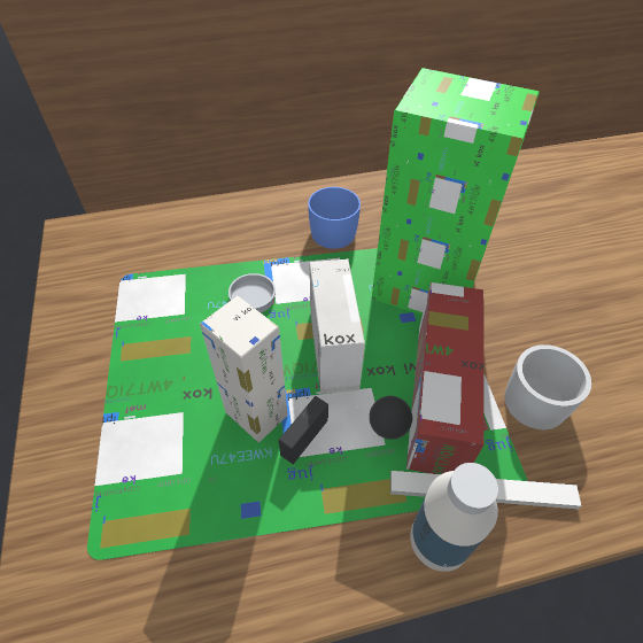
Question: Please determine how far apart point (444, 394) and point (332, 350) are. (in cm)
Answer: 10 cm

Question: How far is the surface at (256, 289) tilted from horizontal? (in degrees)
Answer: 0 degrees

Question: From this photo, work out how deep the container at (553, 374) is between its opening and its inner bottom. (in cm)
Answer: 5 cm

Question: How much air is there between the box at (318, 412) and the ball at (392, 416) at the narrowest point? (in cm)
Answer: 4 cm

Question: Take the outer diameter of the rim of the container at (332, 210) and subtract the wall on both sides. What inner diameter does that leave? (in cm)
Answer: 6 cm

